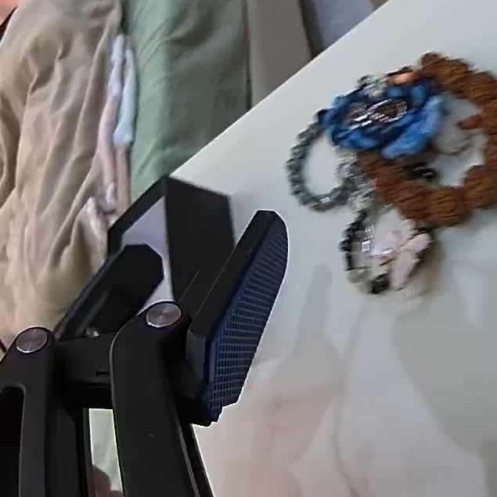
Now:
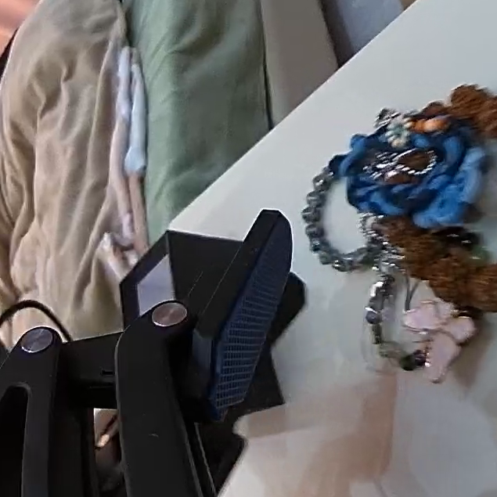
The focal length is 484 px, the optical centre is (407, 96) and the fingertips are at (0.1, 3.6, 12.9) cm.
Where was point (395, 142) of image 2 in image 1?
[372, 94]
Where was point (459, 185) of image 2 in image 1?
[421, 121]
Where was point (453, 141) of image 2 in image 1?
[419, 88]
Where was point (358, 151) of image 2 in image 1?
[341, 106]
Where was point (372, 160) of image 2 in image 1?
[352, 113]
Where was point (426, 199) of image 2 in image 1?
[395, 134]
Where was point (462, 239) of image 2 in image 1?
[424, 172]
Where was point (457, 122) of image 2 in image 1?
[423, 77]
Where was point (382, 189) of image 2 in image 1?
[359, 130]
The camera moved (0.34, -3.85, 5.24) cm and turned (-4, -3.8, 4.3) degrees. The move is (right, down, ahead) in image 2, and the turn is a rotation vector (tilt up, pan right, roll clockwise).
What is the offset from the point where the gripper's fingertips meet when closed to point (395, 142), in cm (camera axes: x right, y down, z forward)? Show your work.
In image 1: (372, 94)
Lens distortion: small
Corrected for the turn = (372, 94) rotated by (4, 3.8, -4.3) degrees = (403, 62)
Disparity in y = 62 - 142 = -80 px
Pixels from centre = 62 - 96 = -34 px
Depth = (focal length * move down - pixels from centre * move ahead) / disparity = (484 * (-3.85) - (-34) * 5.24) / (-80) = (-1863.4 - (-178.16)) / (-80) = -1685.24 / (-80) = 21.1 cm
Right of the camera = (x - centre x) * depth / focal length = (395 - 407) * 21.1 / 484 = -0.5 cm
Down from the camera = (y - centre y) * depth / focal length = (142 - 96) * 21.1 / 484 = 2.0 cm
From the fingertips = (right, down, depth) - fingertips = (-0.5, 2.0, 21.1) - (0.1, 3.6, 12.9) = (-0.6, -1.6, 8.2) cm
If I closed now, would that point be between the fingertips? no
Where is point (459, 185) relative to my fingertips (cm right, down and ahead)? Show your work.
In image 1: (421, 121)
Lens distortion: small
Corrected for the turn = (421, 121) rotated by (4, 3.8, -4.3) degrees = (454, 85)
Disparity in y = 85 - 185 = -100 px
Pixels from centre = 85 - 96 = -11 px
Depth = (focal length * move down - pixels from centre * move ahead) / disparity = (484 * (-3.85) - (-11) * 5.24) / (-100) = (-1863.4 - (-57.64)) / (-100) = -1805.76 / (-100) = 18.1 cm
Right of the camera = (x - centre x) * depth / focal length = (459 - 407) * 18.1 / 484 = 1.9 cm
Down from the camera = (y - centre y) * depth / focal length = (185 - 96) * 18.1 / 484 = 3.3 cm
From the fingertips = (right, down, depth) - fingertips = (1.9, 3.3, 18.1) - (0.1, 3.6, 12.9) = (1.8, -0.3, 5.2) cm
If I closed now, would that point be between the fingertips? no
